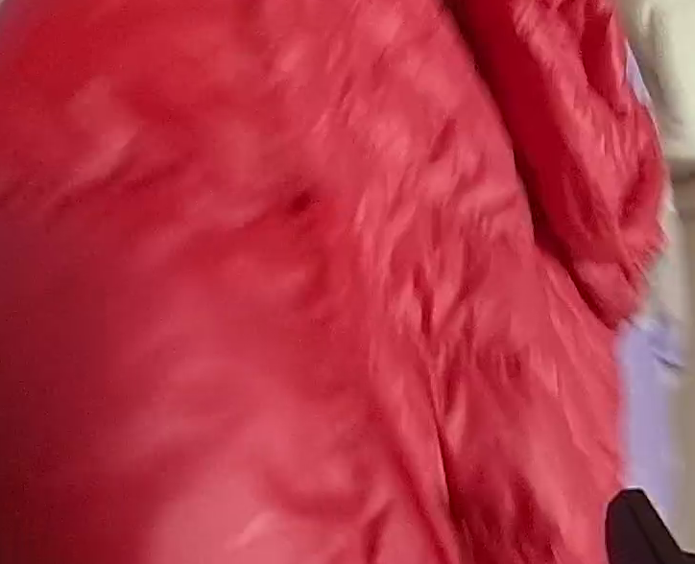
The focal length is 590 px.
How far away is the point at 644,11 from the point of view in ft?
2.048

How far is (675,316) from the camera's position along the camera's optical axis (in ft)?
2.775

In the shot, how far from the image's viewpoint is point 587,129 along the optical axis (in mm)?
270

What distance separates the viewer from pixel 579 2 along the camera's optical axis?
0.274 metres

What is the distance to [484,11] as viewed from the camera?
0.803 ft

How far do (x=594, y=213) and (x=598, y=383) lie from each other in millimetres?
103

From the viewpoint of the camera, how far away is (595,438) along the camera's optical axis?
11.59 inches

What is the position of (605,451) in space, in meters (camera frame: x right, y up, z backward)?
(0.144, -0.094, -0.302)

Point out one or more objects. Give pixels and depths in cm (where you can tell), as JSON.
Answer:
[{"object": "white plush toy", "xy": [675, 9], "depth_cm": 61.8}, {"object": "red puffer jacket", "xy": [291, 296]}]

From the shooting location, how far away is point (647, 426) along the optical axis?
61.3 cm

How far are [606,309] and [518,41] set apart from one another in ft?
0.581

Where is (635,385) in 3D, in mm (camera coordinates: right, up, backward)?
(322, -112, -602)

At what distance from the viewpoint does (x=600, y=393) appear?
12.55 inches
